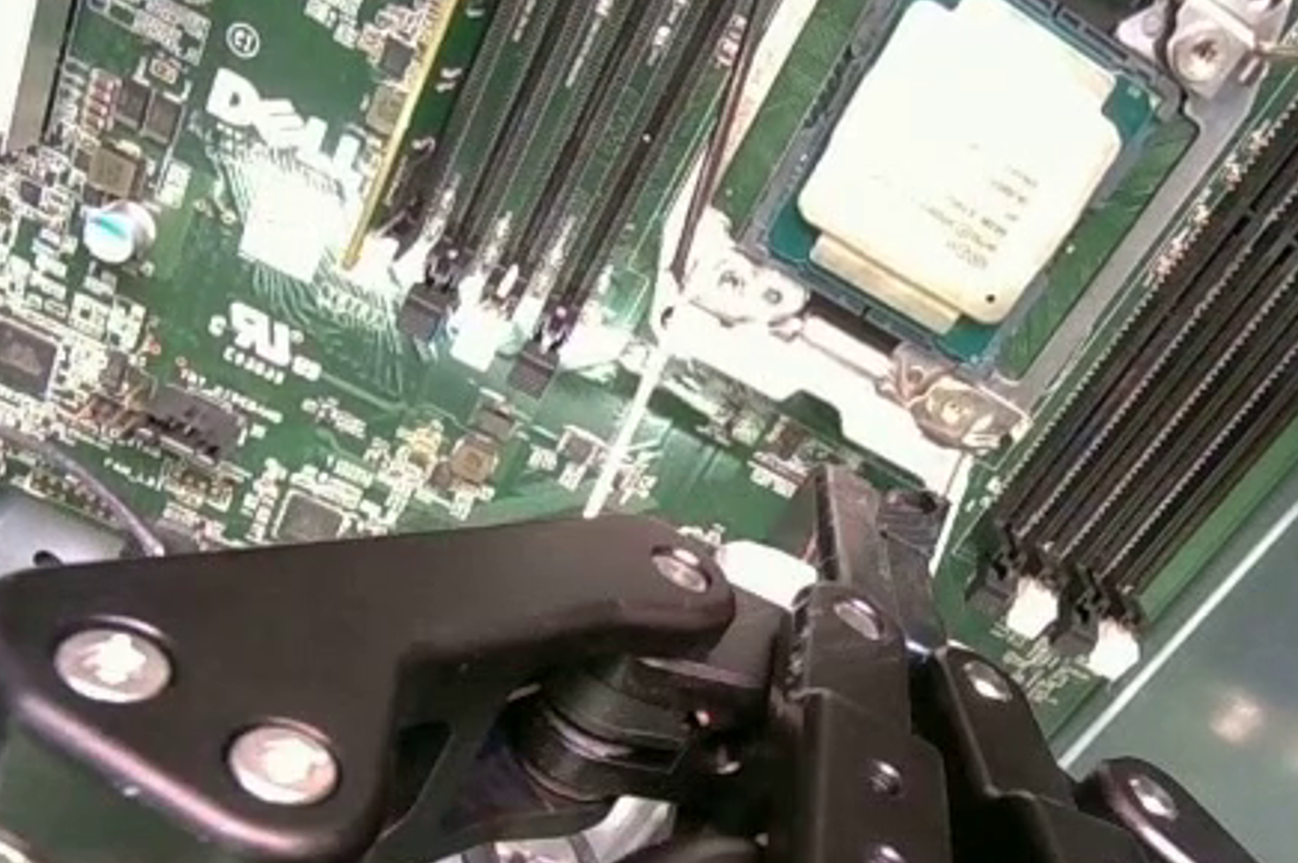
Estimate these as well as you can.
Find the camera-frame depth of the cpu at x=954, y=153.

It's 190 mm away.

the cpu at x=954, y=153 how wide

The cpu at x=954, y=153: about 42 mm.

